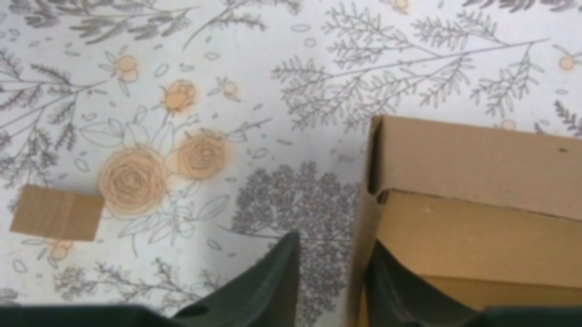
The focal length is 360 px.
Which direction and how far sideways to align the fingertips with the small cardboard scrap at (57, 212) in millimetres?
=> left by 135
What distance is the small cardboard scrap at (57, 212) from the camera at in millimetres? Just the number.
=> 174
